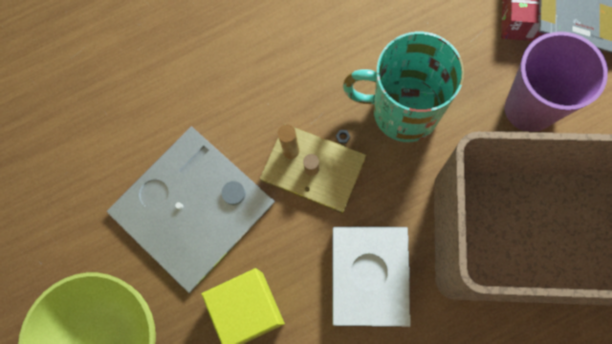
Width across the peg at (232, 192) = 0.023 meters
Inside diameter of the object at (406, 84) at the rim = 0.074 meters
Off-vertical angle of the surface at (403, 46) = 1 degree
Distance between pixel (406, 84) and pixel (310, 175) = 0.143 meters
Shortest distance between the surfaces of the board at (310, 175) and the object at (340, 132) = 0.004 meters
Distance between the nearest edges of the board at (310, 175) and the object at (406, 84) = 0.032 meters
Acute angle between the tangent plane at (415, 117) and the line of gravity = 1 degree
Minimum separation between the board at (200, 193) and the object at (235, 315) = 0.018 meters
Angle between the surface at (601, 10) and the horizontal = 21 degrees
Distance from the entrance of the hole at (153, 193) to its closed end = 0.003 meters
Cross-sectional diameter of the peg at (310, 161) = 0.015 meters
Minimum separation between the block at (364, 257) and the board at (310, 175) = 0.017 meters
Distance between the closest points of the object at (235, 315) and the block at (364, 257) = 0.047 meters
